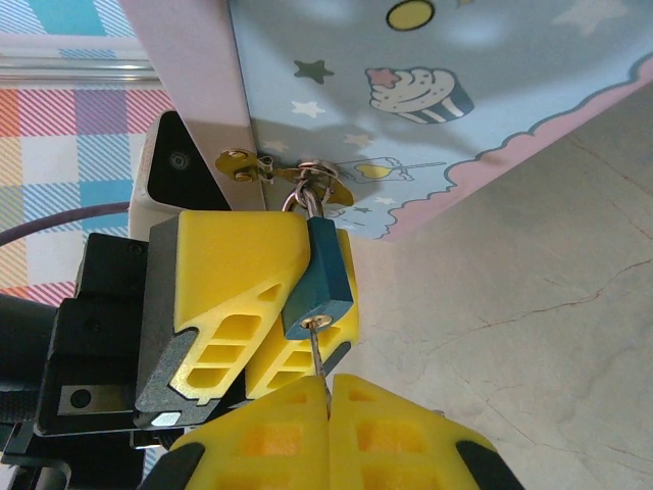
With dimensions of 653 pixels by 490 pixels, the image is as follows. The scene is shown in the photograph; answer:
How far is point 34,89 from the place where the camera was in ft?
2.339

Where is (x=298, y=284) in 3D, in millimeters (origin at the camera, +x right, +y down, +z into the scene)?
(-6, 9, 99)

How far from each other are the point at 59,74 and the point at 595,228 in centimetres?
85.8

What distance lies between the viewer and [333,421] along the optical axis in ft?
0.231

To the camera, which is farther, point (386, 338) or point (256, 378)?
point (386, 338)

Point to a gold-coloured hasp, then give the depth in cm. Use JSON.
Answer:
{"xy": [305, 174], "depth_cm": 10.7}

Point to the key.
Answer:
(321, 369)

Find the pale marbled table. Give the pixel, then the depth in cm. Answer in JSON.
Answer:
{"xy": [551, 338], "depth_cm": 15.2}

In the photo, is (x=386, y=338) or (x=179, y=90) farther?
(x=386, y=338)

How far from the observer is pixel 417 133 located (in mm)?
88

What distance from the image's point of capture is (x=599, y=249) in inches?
5.09

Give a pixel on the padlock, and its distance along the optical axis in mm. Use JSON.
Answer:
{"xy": [321, 267], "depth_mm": 94}

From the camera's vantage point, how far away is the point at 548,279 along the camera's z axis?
0.150 meters

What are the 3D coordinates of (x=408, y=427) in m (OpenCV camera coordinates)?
(0.015, 0.032, 0.070)

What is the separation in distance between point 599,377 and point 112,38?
803mm

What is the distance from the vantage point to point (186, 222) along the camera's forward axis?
4.14 inches

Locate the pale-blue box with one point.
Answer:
[459, 134]

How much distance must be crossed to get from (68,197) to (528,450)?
77.5cm

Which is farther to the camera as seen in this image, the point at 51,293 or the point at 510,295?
the point at 51,293

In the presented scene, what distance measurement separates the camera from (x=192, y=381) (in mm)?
113

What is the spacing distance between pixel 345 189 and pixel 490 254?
99 millimetres

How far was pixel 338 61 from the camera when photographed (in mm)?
69
